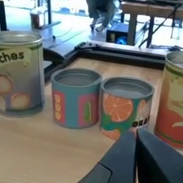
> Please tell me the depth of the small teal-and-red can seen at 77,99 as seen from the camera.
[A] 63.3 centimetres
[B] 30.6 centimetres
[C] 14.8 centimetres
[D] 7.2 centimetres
[B] 30.6 centimetres
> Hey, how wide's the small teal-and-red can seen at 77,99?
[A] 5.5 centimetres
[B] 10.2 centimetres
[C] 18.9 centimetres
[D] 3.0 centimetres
[A] 5.5 centimetres
